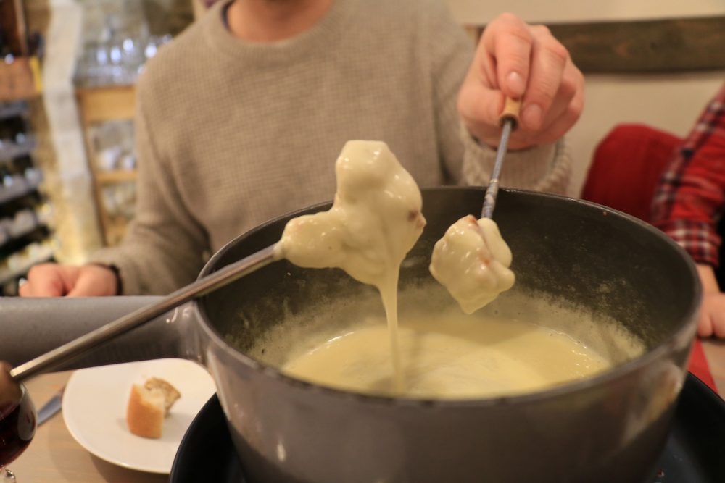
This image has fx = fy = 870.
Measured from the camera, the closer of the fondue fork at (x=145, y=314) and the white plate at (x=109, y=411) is the fondue fork.
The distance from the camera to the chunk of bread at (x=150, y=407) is 546 mm.
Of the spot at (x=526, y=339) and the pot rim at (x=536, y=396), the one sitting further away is the spot at (x=526, y=339).
